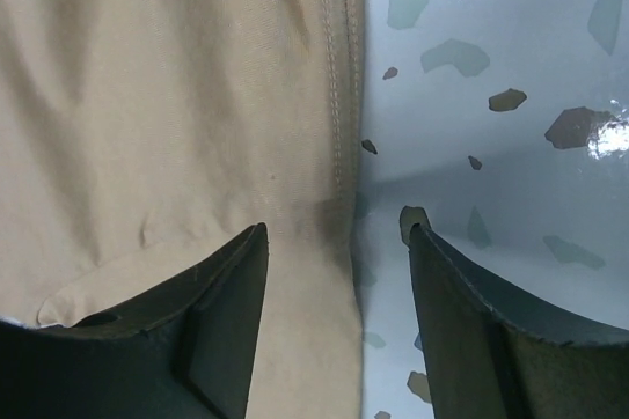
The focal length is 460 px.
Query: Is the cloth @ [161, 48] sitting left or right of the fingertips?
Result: left
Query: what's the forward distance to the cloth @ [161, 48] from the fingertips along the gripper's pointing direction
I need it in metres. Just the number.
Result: 0.062
